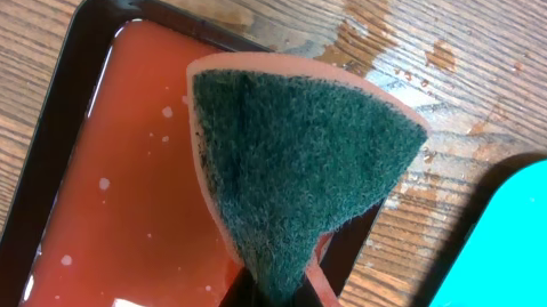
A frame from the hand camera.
Is the surface at (249, 151) less than 0.1 m out from the lens?
Yes.
Which lies at the greater depth: the surface at (474, 191) or the surface at (330, 148)?
surface at (474, 191)
So how far is the surface at (247, 120) from the surface at (330, 148), in meters? No need to be exact.
0.02
Length of the straight line joining the surface at (249, 151) and the surface at (474, 191), in meters? No need to be exact.
0.22
Determine whether the surface at (56, 143) or the surface at (247, 120) is closer to the camera.
surface at (247, 120)
camera to the surface at (61, 237) distance pls
Use meters. No need to be exact.
0.24
